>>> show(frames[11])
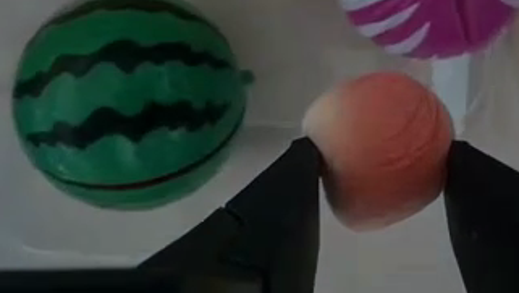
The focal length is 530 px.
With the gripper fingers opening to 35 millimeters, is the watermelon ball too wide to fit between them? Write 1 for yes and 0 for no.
1

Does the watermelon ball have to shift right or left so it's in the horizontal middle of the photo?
right

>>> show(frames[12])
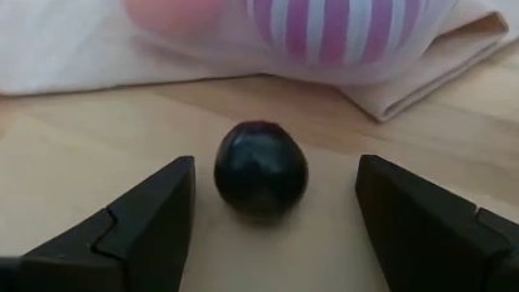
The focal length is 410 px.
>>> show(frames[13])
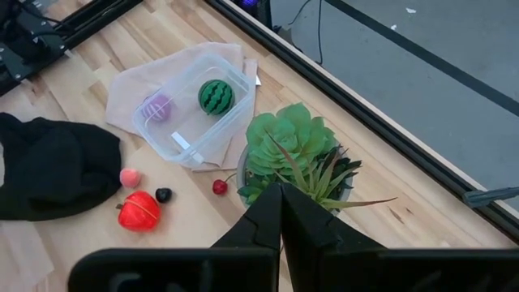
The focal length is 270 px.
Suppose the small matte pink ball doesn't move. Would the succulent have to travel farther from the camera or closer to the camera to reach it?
farther

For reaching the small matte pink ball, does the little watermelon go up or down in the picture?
down

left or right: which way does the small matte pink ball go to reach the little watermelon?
right

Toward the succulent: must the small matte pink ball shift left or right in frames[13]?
right

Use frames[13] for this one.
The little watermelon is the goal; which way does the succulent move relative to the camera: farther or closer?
farther

